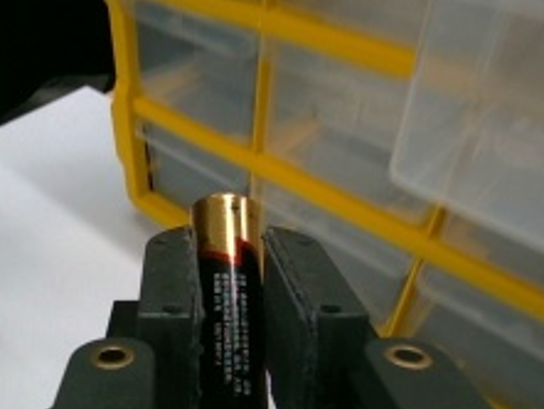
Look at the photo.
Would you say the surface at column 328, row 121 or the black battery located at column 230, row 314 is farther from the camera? The surface at column 328, row 121.
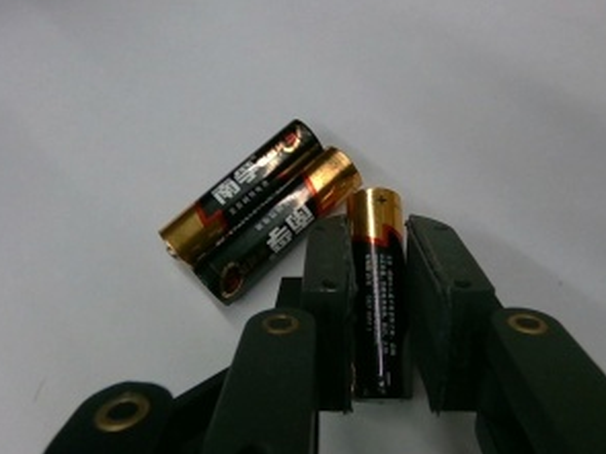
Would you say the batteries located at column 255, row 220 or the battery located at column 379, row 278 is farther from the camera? The batteries.
